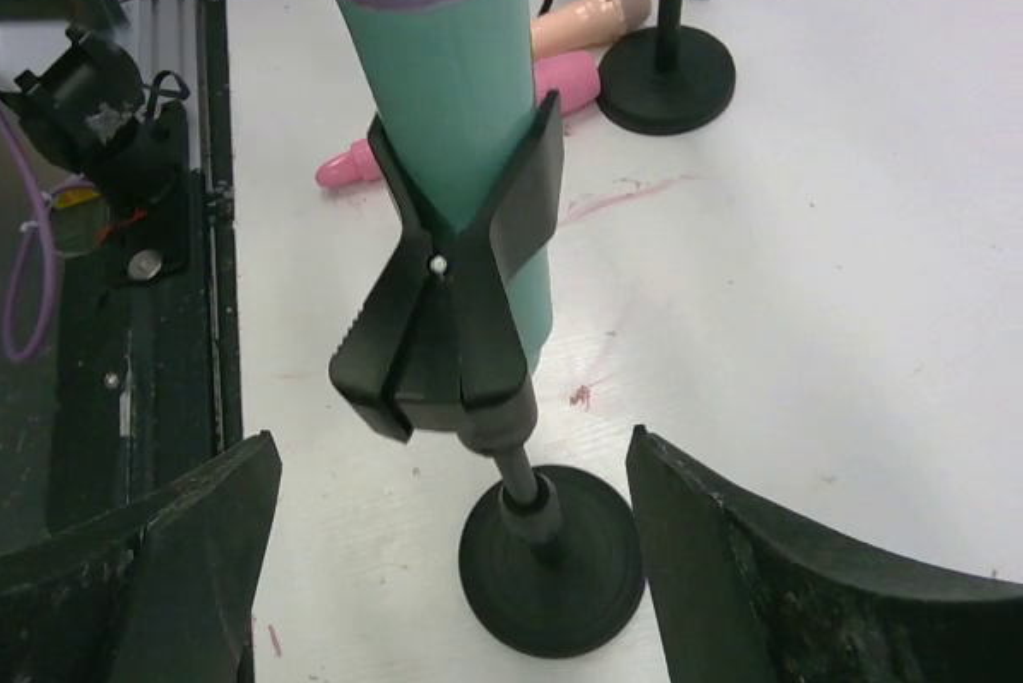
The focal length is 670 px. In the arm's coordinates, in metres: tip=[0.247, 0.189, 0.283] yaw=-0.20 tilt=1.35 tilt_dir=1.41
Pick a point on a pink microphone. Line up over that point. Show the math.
Pink microphone: at (568, 74)
Spot straight below the gripper: (453, 450)
Gap right in the picture ≈ 0.042 m
Gap up in the picture ≈ 0.382 m
Picture right, in the arm's axes = (cos(yaw), sin(yaw)) = (cos(-0.20), sin(-0.20)) = (0.980, -0.199)
Picture up, in the arm's axes = (-sin(yaw), cos(yaw)) = (0.199, 0.980)
Move = gap right × picture right + gap up × picture up = 0.042 × (0.980, -0.199) + 0.382 × (0.199, 0.980) = (0.117, 0.366) m
New position = tip + move = (0.247, 0.189) + (0.117, 0.366) = (0.364, 0.555) m
Length of the move = √(0.117² + 0.366²) = 0.384 m
Lined up to begin with (within 0.02 m)? 0.384 ≥ 0.02, so no
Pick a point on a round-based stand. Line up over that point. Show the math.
Round-based stand: at (649, 101)
Spot straight below the gripper: (453, 450)
Gap right in the picture ≈ 0.102 m
Gap up in the picture ≈ 0.362 m
Picture right, in the arm's axes = (cos(yaw), sin(yaw)) = (cos(-0.20), sin(-0.20)) = (0.980, -0.199)
Picture up, in the arm's axes = (-sin(yaw), cos(yaw)) = (0.199, 0.980)
Move = gap right × picture right + gap up × picture up = 0.102 × (0.980, -0.199) + 0.362 × (0.199, 0.980) = (0.172, 0.334) m
New position = tip + move = (0.247, 0.189) + (0.172, 0.334) = (0.419, 0.523) m
Length of the move = √(0.172² + 0.334²) = 0.376 m
Lined up to begin with (within 0.02 m)? 0.376 ≥ 0.02, so no
